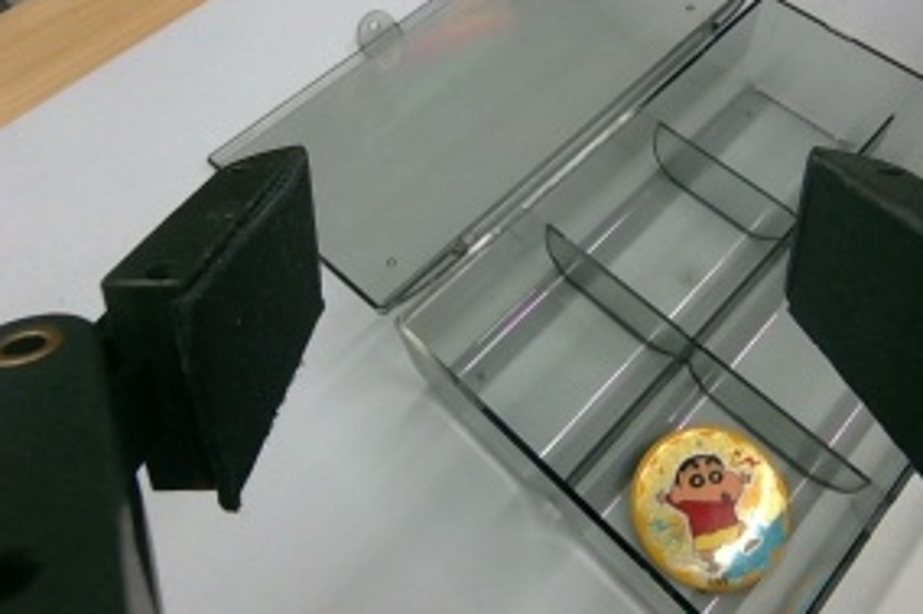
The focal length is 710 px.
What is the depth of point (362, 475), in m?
0.218
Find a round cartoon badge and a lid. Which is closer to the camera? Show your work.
Round cartoon badge: at (713, 501), depth ≈ 19.8 cm
Lid: at (476, 92), depth ≈ 29.7 cm
Comparison: 19.8 < 29.7
Closer: round cartoon badge
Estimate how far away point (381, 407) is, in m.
0.229
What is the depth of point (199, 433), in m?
0.076
